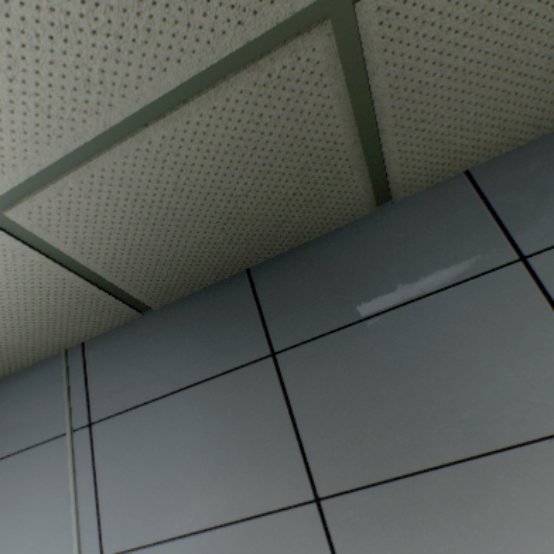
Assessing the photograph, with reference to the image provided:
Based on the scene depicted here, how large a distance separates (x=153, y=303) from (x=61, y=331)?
408 mm

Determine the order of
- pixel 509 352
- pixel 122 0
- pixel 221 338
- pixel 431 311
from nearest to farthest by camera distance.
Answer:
1. pixel 122 0
2. pixel 509 352
3. pixel 431 311
4. pixel 221 338

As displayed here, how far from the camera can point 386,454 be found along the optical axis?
135 centimetres

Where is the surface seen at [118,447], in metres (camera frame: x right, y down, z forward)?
(-0.61, 0.66, 1.63)

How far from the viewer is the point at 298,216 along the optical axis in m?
1.59

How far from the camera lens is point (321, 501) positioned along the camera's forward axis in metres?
1.34

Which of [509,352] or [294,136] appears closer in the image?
[294,136]

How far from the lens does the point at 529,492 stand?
122 centimetres

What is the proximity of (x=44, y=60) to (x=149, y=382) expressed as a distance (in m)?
1.17

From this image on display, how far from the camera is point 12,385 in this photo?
1.92m

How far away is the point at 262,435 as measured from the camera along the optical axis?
1.48m

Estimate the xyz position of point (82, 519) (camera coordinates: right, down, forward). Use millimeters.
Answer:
(-729, 912, 1547)

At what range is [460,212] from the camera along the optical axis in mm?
1598

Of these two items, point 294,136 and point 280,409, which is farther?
point 280,409

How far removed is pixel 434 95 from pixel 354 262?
1.83 ft

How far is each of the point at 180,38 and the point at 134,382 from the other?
1243mm

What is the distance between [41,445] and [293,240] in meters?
1.34

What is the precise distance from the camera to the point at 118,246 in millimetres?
1432

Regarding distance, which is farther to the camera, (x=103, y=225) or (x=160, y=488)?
(x=160, y=488)

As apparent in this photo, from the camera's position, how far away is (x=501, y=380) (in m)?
1.35

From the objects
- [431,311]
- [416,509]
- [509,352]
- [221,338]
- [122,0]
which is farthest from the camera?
[221,338]

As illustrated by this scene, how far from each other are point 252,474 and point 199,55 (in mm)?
1206

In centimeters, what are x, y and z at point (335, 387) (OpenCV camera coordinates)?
(18, 36, 148)
